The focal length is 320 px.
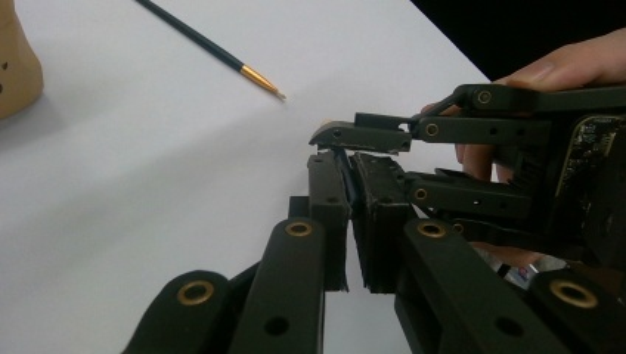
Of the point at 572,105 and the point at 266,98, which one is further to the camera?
the point at 266,98

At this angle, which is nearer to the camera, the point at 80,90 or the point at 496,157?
the point at 496,157

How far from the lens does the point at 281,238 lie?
0.073m

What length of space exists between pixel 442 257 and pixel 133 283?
0.557ft

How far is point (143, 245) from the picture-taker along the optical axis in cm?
18.4

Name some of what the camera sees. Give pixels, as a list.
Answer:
- tan cup [15, 62]

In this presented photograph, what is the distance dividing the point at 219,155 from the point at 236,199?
35mm

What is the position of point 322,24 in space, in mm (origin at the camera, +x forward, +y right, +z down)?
(350, 11, -167)

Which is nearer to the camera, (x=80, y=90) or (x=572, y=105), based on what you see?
(x=572, y=105)

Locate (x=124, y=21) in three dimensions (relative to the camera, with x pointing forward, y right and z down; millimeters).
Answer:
(243, -144, -119)

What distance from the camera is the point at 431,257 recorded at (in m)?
0.065

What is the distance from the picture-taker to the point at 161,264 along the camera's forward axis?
183 millimetres

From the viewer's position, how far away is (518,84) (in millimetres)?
129

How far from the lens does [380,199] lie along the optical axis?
83mm

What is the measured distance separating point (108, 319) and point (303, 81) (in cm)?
23.1

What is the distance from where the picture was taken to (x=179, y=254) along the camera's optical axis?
0.190 metres

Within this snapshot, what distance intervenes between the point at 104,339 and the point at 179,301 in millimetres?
142

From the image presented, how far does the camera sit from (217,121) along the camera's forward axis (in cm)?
24.0
